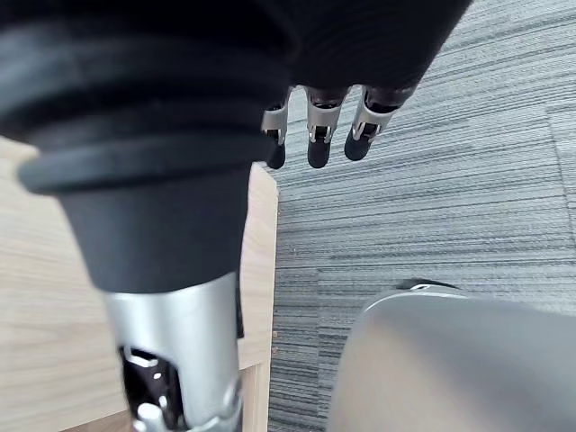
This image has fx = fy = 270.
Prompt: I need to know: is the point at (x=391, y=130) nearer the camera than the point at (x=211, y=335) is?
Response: no

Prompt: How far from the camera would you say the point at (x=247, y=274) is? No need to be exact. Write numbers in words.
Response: fifty-seven centimetres

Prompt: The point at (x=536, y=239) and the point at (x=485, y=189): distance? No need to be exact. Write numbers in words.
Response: thirteen centimetres

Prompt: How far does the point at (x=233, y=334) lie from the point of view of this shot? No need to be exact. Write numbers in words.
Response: seven centimetres

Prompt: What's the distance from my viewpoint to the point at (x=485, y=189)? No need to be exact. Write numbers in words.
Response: fifty-four centimetres

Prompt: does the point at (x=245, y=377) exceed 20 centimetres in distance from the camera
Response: yes

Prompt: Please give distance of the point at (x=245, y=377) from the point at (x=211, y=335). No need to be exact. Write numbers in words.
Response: sixty centimetres

